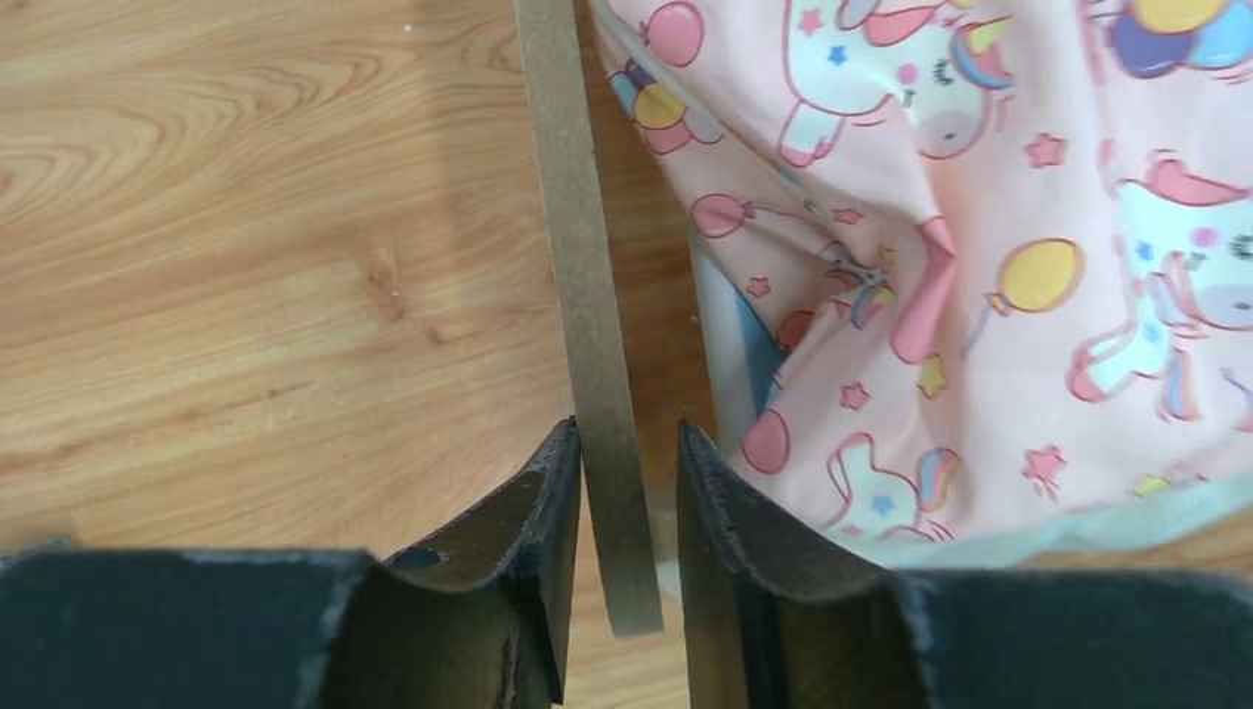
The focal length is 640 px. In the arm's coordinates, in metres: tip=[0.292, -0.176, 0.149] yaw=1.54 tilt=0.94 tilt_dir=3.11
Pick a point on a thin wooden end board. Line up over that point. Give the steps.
Thin wooden end board: pixel (585, 279)
Spot straight below the gripper: (632, 435)
Gap right in the picture ~ -0.010 m
Gap up in the picture ~ 0.034 m
Picture right, in the arm's axes = (cos(yaw), sin(yaw)) = (cos(1.54), sin(1.54)) = (0.031, 1.000)
Picture up, in the arm's axes = (-sin(yaw), cos(yaw)) = (-1.000, 0.031)
Move = gap right * picture right + gap up * picture up = -0.010 * (0.031, 1.000) + 0.034 * (-1.000, 0.031) = (-0.034, -0.009) m
New position = tip + move = (0.292, -0.176) + (-0.034, -0.009) = (0.258, -0.185) m
Distance to move = sqrt((-0.034)**2 + (-0.009)**2) = 0.035 m
Already lined up (within 0.02 m)? 0.035 >= 0.02, so no
